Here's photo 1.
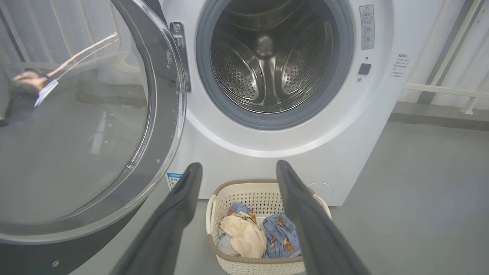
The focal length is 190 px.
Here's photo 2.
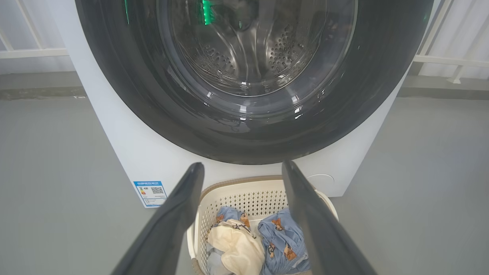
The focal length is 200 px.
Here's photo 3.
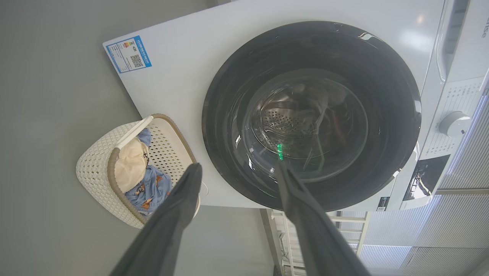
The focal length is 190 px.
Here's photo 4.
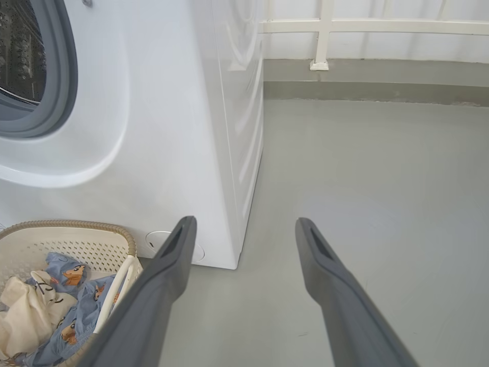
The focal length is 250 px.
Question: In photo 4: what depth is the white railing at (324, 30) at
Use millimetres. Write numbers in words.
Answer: Eight hundred sixty-six millimetres

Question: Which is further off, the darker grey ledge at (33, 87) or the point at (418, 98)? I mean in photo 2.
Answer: The point at (418, 98)

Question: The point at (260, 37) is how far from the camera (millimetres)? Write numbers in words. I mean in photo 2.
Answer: Three hundred forty-four millimetres

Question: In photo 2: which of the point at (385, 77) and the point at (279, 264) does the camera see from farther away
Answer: The point at (279, 264)

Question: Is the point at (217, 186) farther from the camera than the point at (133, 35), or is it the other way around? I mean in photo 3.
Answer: The point at (217, 186)

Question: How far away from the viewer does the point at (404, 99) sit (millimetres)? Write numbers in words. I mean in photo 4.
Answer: Nine hundred one millimetres

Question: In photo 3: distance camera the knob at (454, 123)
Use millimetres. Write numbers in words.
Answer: Three hundred fifty-seven millimetres

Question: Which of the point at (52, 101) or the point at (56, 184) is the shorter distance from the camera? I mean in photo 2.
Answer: The point at (56, 184)

